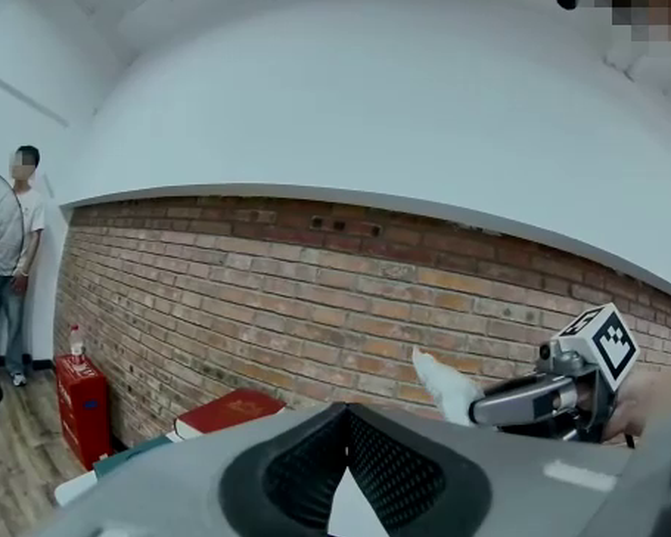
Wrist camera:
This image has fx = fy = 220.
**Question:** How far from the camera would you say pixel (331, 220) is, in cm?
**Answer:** ~72.4 cm

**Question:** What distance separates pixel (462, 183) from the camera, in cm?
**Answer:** ~52.9 cm

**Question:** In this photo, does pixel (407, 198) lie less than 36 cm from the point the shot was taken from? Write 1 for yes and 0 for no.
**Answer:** 0

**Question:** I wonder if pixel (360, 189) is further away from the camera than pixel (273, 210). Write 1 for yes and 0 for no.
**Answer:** 0

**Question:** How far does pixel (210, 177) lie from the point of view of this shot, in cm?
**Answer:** ~69.0 cm

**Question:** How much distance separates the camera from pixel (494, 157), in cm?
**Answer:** ~52.7 cm

